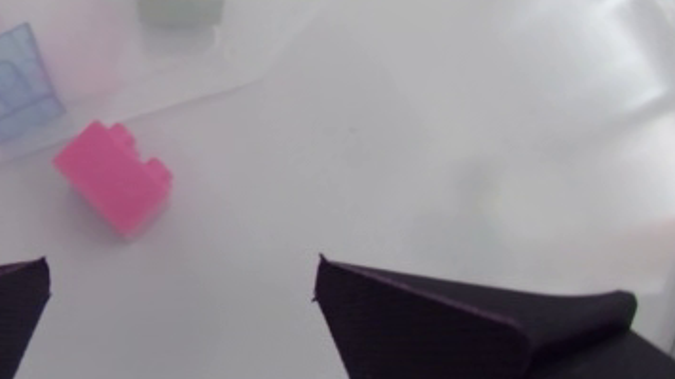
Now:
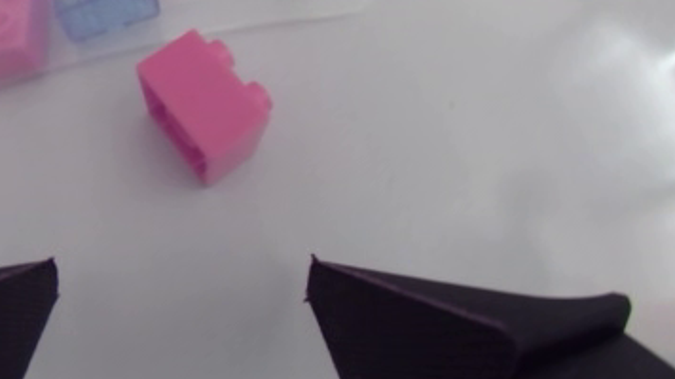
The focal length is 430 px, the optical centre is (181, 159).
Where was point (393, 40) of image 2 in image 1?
[293, 102]
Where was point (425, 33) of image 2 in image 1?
[326, 87]
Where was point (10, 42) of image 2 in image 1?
out of view
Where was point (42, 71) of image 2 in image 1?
out of view
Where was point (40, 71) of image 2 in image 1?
out of view
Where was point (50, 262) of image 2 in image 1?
on the gripper
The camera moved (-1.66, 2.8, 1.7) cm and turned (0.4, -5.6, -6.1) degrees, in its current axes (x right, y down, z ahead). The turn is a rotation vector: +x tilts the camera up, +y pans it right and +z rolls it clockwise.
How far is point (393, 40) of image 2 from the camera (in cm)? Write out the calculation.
In image 1: (293, 102)
Lens distortion: too large to triangulate
Depth ≈ 14.0 cm
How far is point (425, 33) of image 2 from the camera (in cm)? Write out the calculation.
In image 1: (326, 87)
Lens distortion: too large to triangulate
Depth ≈ 14.0 cm
